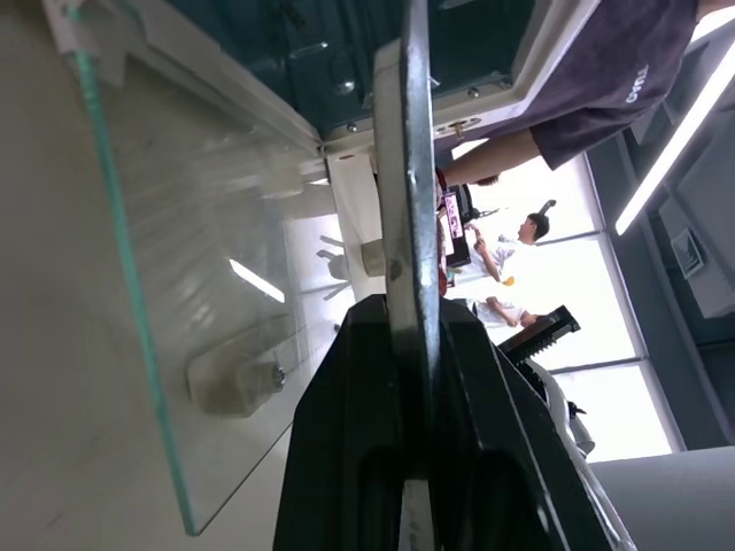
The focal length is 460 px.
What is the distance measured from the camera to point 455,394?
64 mm

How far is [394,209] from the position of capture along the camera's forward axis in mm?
66

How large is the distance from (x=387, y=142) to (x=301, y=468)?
4.7 cm

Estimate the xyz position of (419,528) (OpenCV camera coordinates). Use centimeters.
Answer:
(0.8, 3.9, 7.0)

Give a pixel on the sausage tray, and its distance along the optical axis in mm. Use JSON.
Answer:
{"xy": [410, 172], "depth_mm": 64}

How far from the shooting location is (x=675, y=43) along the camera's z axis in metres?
0.88

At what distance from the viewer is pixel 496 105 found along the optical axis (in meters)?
0.33

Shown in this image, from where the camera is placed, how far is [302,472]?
0.196 feet

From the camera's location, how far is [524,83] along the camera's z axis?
30.7cm

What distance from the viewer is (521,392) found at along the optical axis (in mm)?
68

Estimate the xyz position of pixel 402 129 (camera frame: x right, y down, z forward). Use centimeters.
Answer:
(0.5, -2.1, 6.5)

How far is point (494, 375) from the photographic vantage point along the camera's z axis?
6.6 cm
